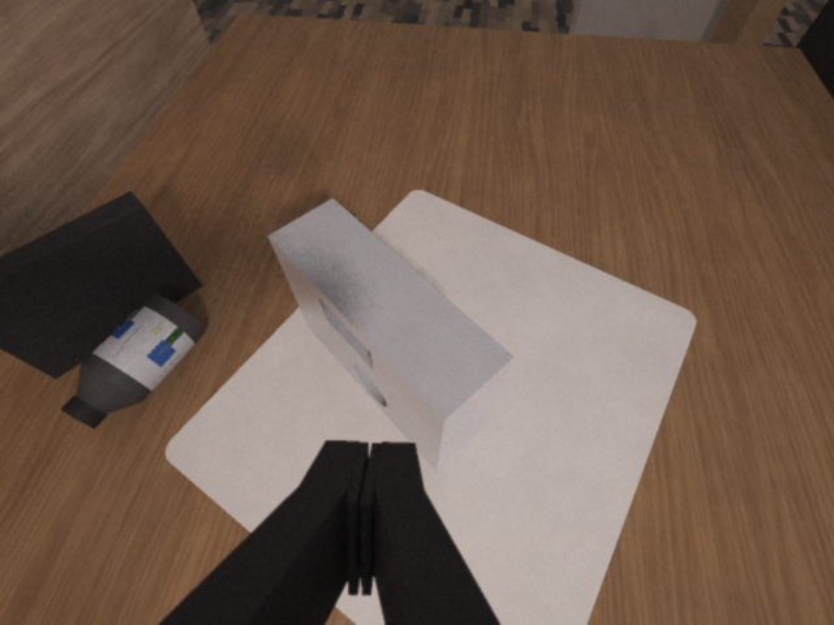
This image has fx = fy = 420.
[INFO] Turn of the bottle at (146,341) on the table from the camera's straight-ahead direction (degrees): 28
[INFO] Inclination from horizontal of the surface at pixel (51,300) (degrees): 90
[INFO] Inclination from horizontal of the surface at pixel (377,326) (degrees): 0
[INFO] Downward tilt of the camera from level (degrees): 58
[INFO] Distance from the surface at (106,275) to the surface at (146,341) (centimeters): 7
